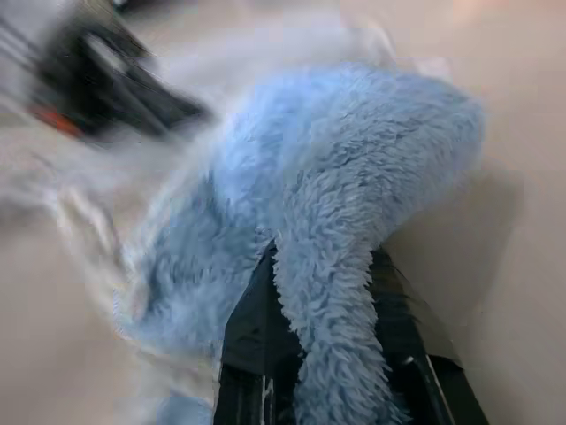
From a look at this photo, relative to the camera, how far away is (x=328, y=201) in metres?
0.068

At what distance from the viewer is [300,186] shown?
0.247 ft

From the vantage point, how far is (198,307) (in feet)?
0.294

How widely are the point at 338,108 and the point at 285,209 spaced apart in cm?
2.9

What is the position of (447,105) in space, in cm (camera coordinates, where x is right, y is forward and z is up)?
(3.8, 7.8, 2.4)

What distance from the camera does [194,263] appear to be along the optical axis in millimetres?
95

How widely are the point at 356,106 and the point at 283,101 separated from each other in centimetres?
2.6

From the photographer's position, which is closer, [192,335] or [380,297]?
[380,297]

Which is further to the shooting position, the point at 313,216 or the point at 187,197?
the point at 187,197

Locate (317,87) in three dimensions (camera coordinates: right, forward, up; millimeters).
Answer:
(11, 97, 35)

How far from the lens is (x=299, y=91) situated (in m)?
0.100

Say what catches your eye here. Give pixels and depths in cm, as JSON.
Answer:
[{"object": "towel", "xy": [354, 177], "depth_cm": 7.0}]

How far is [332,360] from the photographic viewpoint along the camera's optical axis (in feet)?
0.184

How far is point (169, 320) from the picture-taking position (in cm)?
9.1

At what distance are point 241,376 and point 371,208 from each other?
38mm

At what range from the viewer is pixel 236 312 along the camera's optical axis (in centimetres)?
6.6

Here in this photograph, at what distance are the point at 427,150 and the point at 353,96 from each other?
0.024m
